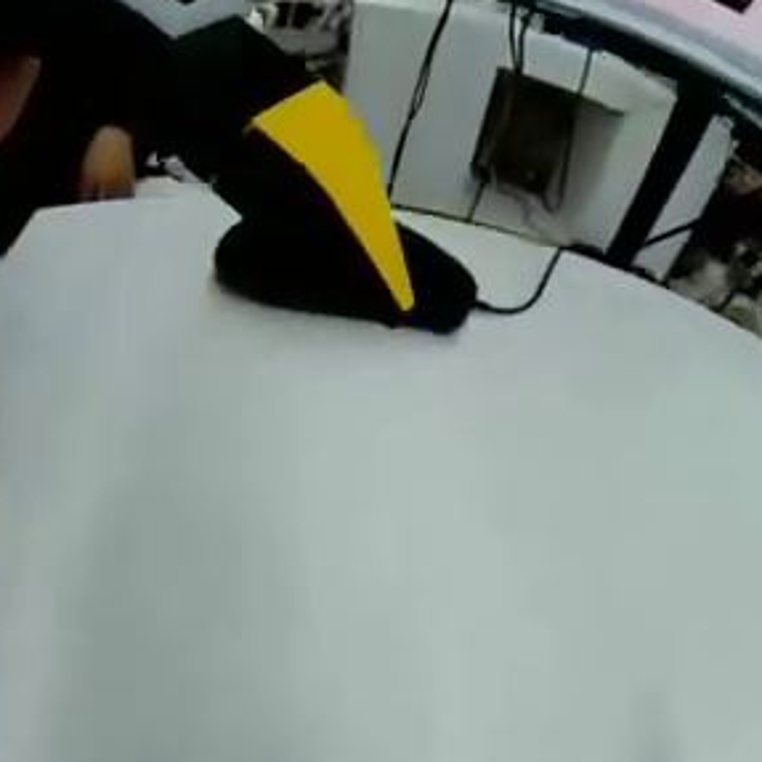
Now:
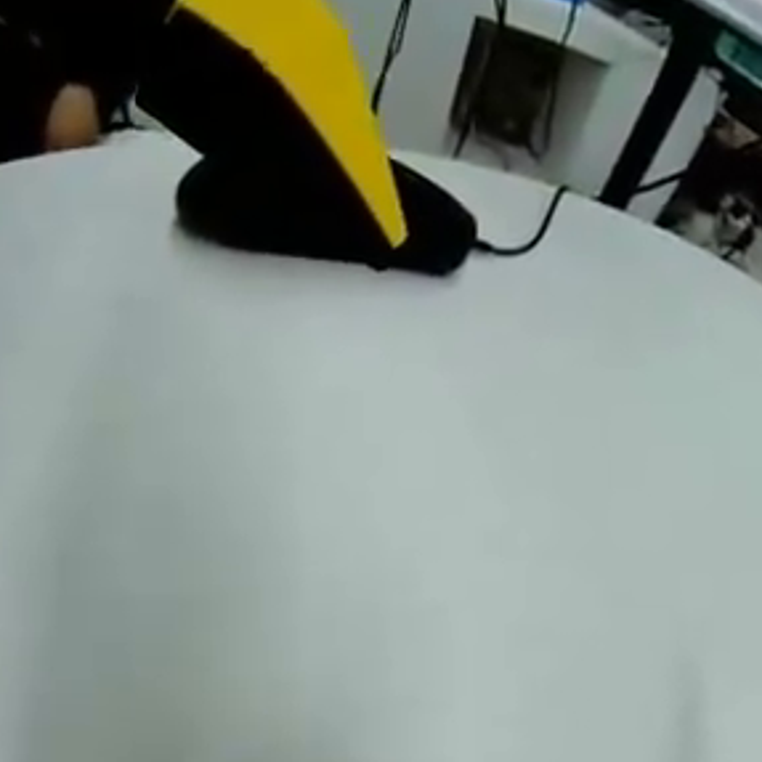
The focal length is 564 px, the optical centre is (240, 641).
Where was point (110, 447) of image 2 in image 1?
[151, 474]
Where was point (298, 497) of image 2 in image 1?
[311, 524]
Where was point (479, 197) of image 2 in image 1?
[481, 261]
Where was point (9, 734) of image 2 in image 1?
[51, 713]
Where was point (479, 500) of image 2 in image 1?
[467, 531]
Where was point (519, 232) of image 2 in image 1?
[517, 293]
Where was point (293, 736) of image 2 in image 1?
[300, 724]
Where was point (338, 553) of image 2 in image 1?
[344, 572]
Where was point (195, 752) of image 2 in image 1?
[215, 734]
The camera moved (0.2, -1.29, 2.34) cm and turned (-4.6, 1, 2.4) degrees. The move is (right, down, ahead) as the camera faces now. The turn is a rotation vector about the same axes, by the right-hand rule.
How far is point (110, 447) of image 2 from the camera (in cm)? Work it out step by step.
In image 1: (151, 474)
Lens distortion: too large to triangulate
Depth ≈ 15.2 cm
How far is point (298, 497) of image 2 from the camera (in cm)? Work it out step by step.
In image 1: (311, 524)
Lens distortion: small
With the camera's turn undone = (311, 524) rotated by (4.6, -1, -2.4) degrees = (296, 473)
Parallax in y = 473 - 497 = -24 px
Pixels from centre = 473 - 641 = -168 px
Depth = (focal length × move down - pixels from centre × move ahead) / parallax = (564 × (-1.29) - (-168) × 2.34) / (-24) = (-727.56 - (-393.12)) / (-24) = -334.44 / (-24) = 13.9 cm
